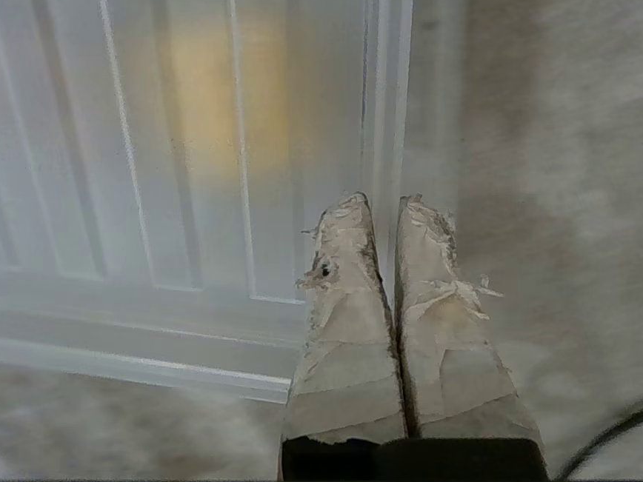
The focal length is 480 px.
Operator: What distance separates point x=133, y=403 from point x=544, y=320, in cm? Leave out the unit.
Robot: 28.9
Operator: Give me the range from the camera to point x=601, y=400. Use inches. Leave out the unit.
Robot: 9.4
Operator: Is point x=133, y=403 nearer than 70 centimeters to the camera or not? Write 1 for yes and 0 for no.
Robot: 1
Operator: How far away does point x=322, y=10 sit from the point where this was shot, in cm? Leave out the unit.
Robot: 16.7
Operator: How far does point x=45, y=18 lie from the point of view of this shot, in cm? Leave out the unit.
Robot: 19.3
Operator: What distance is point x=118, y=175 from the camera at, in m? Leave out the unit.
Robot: 0.224
